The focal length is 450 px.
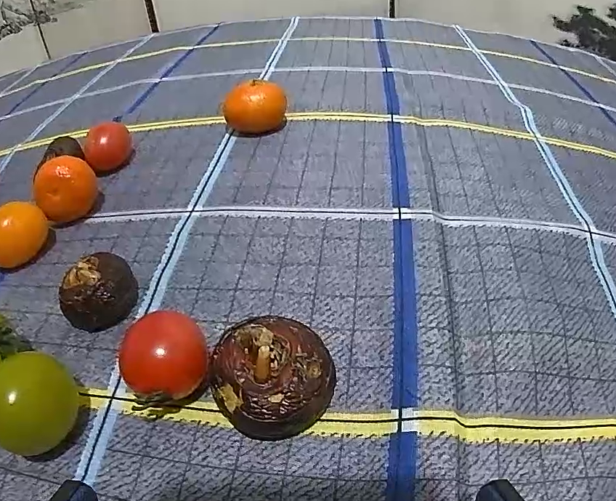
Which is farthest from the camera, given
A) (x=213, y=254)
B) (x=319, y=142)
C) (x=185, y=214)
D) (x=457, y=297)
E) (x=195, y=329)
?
(x=319, y=142)

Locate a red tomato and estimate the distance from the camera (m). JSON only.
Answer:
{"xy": [163, 355], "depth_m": 0.131}

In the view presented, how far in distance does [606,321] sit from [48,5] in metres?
1.355

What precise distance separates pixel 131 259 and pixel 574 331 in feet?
0.658

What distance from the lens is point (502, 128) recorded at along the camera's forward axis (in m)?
0.289

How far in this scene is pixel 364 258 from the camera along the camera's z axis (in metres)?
0.193

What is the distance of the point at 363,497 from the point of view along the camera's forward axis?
11.7 cm

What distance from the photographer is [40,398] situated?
118 millimetres

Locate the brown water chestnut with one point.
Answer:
(272, 377)

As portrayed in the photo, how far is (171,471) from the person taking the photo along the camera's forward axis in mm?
126

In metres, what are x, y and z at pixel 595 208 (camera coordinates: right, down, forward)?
(0.166, -0.034, 0.223)

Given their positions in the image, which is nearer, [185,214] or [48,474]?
[48,474]

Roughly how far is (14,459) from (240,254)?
12.9 cm

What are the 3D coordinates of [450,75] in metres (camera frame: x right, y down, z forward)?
(0.126, -0.163, 0.368)

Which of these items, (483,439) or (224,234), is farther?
(224,234)

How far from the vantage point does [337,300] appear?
6.94 inches

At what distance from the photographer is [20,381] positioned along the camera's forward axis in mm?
117

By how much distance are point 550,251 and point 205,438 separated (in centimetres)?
17.4

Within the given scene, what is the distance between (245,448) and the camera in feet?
0.431
